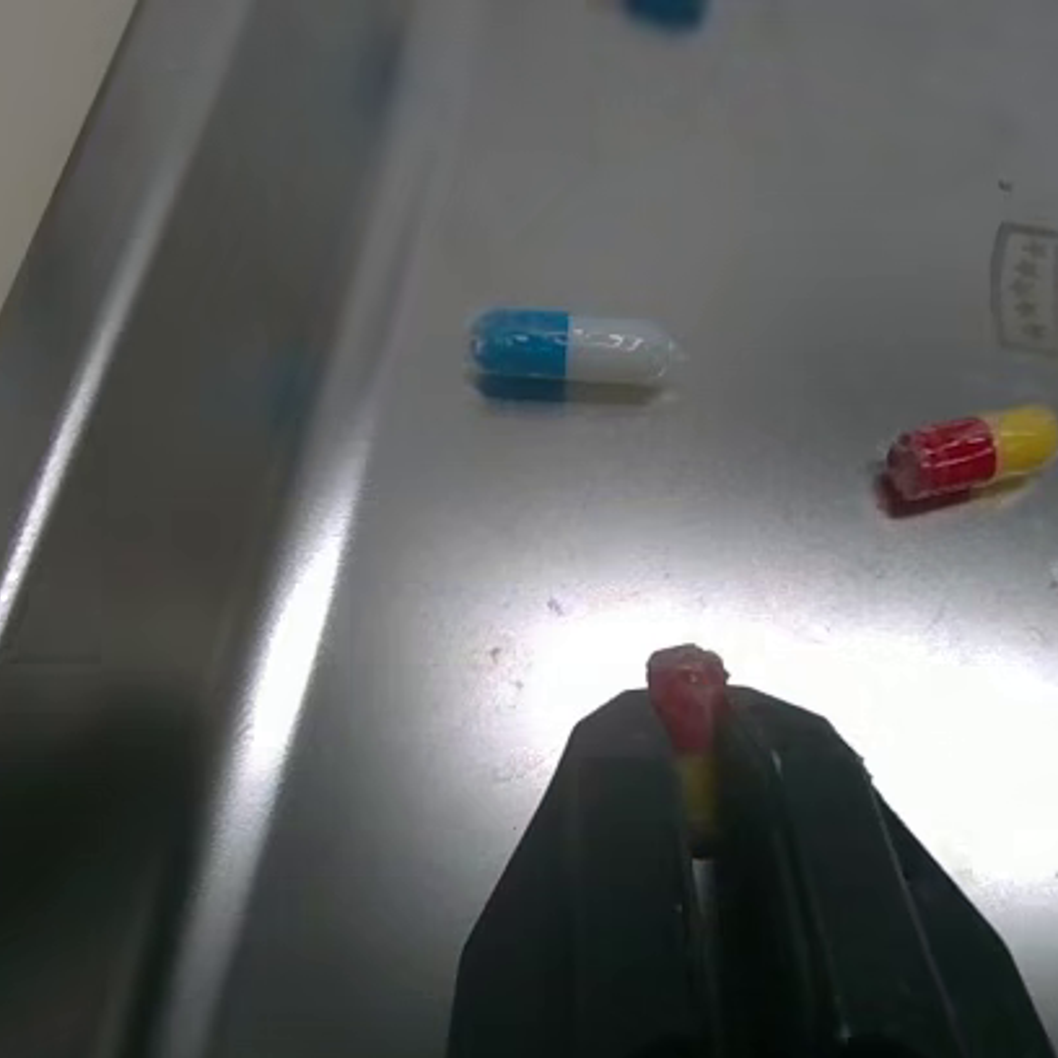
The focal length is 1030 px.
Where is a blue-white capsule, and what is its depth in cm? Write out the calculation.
Position in the image: (522, 343)
Opposite edges: (473, 341), (675, 352)
Span in pixels = sqrt((675 - 473)^2 + (352 - 341)^2) = 202 px
Physical span: about 2.2 cm
Distance = focal length * physical span / span in pixels = 1030 * 2.2 / 202 = 11.2 cm
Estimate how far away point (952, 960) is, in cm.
6.5
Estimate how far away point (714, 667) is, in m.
0.102
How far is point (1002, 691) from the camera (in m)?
0.106
